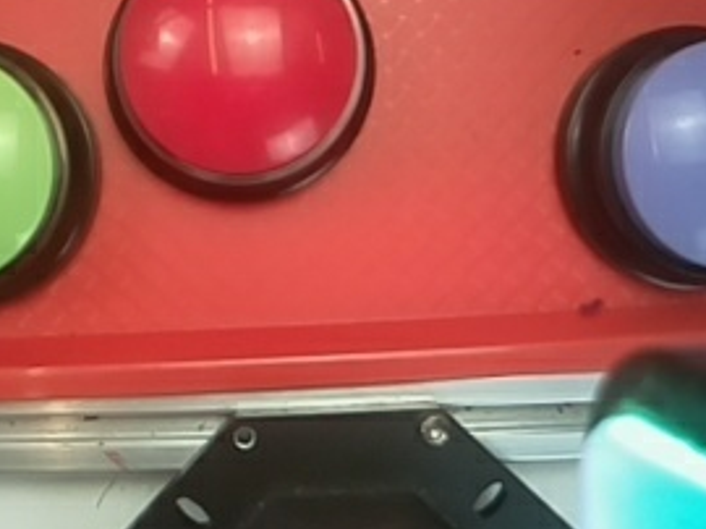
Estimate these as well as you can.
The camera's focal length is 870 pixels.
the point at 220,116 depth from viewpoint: 26 centimeters
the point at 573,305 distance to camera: 30 centimeters
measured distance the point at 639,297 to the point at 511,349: 5 centimeters
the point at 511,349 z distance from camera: 29 centimeters
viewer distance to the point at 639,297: 30 centimeters
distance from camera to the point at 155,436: 29 centimeters
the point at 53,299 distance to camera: 28 centimeters
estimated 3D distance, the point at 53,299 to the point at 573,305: 18 centimeters
